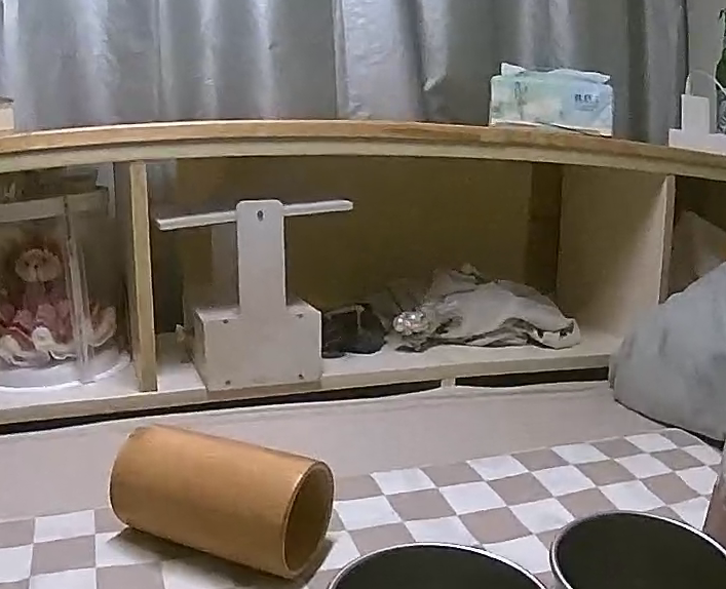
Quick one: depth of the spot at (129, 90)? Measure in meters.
1.032
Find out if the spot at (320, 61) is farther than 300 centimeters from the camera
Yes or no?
no
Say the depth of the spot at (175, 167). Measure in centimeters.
99.7
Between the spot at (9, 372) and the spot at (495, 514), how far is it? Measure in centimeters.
57.2
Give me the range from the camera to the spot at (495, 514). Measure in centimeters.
50.5
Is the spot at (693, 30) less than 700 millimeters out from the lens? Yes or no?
no
